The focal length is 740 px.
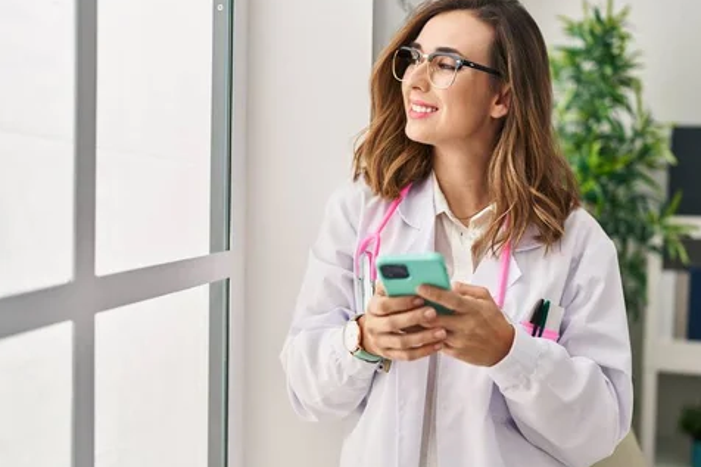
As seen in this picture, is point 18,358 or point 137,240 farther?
point 137,240

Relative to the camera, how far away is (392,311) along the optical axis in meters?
0.93

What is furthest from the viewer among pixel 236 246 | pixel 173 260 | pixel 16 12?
pixel 236 246

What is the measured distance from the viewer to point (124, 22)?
927 millimetres

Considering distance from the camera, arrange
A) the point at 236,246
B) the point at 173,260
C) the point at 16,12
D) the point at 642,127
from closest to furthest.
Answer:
the point at 16,12 < the point at 173,260 < the point at 236,246 < the point at 642,127

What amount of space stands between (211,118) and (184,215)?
0.21 metres

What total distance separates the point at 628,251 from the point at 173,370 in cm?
253

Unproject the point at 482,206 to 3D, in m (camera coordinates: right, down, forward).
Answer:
(0.22, -0.05, 1.25)

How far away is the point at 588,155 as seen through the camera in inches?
112

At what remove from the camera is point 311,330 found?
46.0 inches

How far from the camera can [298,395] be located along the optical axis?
120cm

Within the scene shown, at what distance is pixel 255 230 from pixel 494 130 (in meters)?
0.48

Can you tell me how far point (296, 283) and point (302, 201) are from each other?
0.16 metres

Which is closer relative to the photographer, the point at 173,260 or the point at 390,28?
the point at 173,260

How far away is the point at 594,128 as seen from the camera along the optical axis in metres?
2.89

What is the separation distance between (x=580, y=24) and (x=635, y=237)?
0.88 meters

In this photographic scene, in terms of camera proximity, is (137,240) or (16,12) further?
(137,240)

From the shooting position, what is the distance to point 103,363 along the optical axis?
90 cm

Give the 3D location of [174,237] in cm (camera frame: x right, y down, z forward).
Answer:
(-26, 1, 111)

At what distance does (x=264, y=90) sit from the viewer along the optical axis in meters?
1.39

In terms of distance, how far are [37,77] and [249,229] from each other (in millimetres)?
681

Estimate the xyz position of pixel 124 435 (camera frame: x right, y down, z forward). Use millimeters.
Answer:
(-291, 260, 967)

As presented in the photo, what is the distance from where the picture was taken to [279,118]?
1391 millimetres
